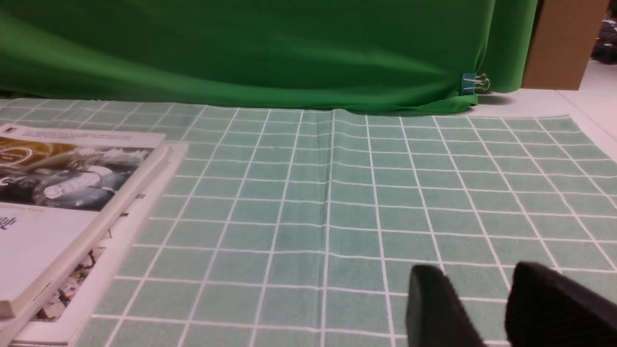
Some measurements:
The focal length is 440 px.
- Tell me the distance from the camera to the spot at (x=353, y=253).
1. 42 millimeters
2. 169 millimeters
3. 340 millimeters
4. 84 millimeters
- 3.
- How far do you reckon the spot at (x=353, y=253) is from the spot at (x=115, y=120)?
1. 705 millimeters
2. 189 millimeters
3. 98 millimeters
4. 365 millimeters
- 4.
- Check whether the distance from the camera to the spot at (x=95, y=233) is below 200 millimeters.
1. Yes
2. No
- 2.
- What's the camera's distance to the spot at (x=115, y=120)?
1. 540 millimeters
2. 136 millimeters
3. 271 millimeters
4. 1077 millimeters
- 1.
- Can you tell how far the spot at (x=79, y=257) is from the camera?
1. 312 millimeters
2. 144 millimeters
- 1.
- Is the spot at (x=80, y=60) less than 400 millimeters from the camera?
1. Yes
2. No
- 2.
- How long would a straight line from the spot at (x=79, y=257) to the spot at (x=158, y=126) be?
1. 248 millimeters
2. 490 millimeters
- 1.
